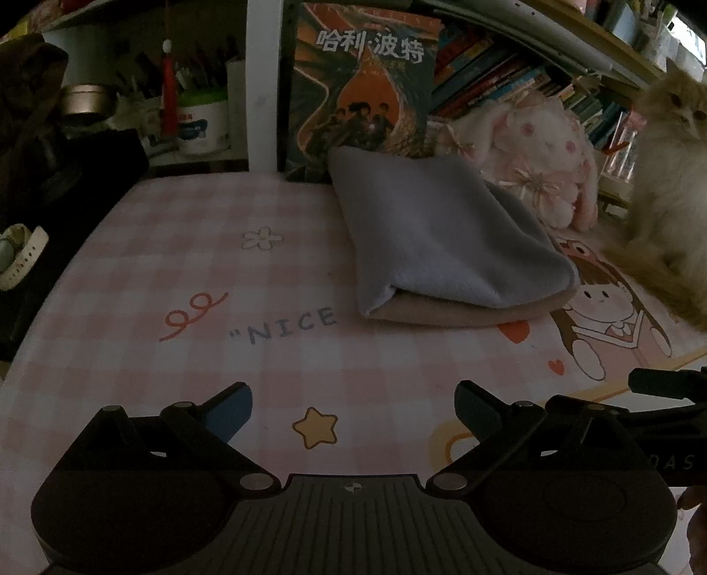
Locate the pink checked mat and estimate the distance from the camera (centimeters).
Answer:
(221, 274), 25.4 centimeters

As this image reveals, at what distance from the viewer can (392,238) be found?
0.215 m

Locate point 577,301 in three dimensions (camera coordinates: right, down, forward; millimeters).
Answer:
(228, -3, 283)

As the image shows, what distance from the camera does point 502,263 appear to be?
0.235 meters

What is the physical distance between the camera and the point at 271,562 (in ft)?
0.119

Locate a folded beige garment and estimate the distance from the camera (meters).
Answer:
[460, 312], 0.226 meters

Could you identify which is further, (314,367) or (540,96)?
(540,96)

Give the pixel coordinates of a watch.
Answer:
[20,254]

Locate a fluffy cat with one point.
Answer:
(672, 177)

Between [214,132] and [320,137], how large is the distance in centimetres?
17.9

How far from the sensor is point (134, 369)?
0.598 ft

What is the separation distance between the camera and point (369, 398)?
0.635ft

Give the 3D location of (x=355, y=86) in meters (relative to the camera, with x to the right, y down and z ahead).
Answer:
(0.000, -0.243, 0.311)

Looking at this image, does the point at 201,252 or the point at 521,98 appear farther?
the point at 521,98

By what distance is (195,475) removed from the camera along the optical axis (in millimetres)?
55

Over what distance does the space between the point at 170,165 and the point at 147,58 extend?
240 mm

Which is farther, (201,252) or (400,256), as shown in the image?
(201,252)

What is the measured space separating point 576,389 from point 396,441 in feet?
0.504

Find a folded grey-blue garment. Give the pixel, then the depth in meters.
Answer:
(442, 239), 0.235 meters

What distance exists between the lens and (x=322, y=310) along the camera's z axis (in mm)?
239

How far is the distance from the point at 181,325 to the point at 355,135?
27.6 cm

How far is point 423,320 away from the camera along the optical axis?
0.734ft
